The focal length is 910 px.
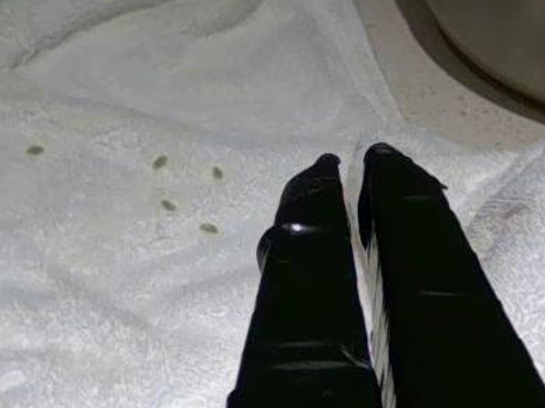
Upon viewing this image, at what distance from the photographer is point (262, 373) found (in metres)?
0.09

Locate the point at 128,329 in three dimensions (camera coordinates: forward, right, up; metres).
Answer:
(0.371, -0.058, -0.051)

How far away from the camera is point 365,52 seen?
0.52m

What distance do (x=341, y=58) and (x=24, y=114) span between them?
0.573 feet

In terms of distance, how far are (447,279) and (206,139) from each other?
1.176ft

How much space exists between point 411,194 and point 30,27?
42.8cm

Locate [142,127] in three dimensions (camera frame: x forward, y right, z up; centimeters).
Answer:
(45.6, -6.4, 3.8)

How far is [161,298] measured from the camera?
38.2cm

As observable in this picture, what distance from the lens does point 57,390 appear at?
35.0 centimetres

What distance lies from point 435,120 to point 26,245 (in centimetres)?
22.0

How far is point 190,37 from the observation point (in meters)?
0.52

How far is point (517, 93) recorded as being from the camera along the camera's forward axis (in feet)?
1.64

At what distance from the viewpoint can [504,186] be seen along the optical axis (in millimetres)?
334

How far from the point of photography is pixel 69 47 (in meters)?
0.50

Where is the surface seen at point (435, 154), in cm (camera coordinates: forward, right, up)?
(44.2, 7.9, 2.4)

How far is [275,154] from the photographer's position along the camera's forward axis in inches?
17.42
